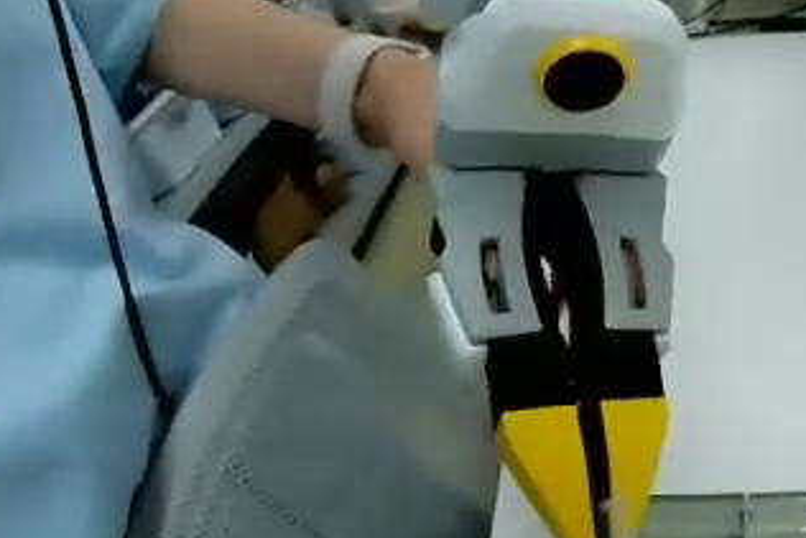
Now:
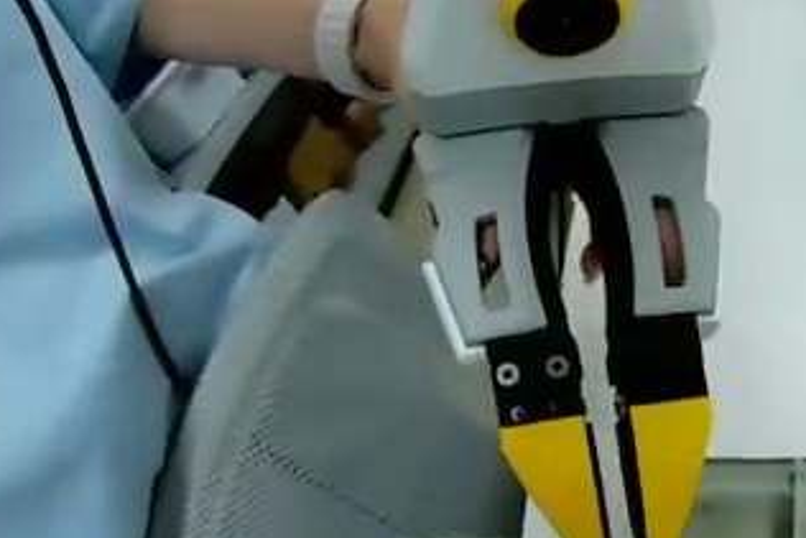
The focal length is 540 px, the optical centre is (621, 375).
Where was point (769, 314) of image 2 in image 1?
[719, 371]
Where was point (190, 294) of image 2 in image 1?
[178, 319]
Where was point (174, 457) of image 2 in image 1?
[155, 473]
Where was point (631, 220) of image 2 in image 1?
[602, 254]
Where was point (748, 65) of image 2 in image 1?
[705, 142]
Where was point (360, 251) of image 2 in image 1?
[339, 296]
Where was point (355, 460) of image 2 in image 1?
[324, 495]
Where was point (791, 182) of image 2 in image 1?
[742, 250]
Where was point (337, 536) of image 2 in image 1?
out of view
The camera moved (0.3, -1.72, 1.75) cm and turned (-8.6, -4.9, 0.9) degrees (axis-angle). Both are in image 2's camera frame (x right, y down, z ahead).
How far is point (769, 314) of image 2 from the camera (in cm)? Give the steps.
In image 1: (719, 371)
Lens distortion: small
With the camera's turn undone = (719, 371) rotated by (8.6, 4.9, -0.9) degrees = (769, 286)
Disparity in y = 286 - 314 = -28 px
Pixels from centre = 286 - 375 = -89 px
Depth = (focal length * move down - pixels from centre * move ahead) / disparity = (540 * (-1.72) - (-89) * 1.75) / (-28) = (-928.8 - (-155.75)) / (-28) = -773.05 / (-28) = 27.6 cm
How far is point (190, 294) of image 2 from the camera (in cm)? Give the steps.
In image 1: (178, 319)
Lens distortion: too large to triangulate
Depth by eye: about 18.3 cm
